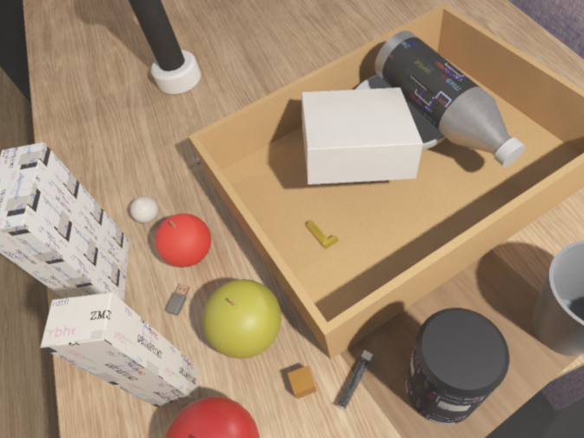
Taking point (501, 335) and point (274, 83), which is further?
point (274, 83)

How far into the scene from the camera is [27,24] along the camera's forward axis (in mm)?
895

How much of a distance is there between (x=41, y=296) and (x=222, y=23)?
67.2 cm

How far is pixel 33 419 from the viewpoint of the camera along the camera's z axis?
0.783 m

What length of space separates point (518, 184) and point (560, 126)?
9.6 centimetres

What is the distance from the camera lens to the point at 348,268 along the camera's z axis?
50.8cm

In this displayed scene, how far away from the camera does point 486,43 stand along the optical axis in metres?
0.587

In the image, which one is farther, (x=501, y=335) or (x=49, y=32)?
(x=49, y=32)

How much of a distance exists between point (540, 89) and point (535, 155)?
0.265 ft

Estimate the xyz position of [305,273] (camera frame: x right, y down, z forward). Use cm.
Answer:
(1.5, 6.1, 51.2)

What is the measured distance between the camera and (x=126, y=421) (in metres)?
0.455

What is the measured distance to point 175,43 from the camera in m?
0.673

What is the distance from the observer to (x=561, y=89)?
0.522 metres

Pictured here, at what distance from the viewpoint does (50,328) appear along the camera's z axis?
0.305 metres

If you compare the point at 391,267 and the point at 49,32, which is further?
the point at 49,32

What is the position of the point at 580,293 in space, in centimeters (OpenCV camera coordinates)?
(28.2, 7.3, 43.6)

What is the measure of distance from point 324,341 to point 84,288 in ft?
0.824
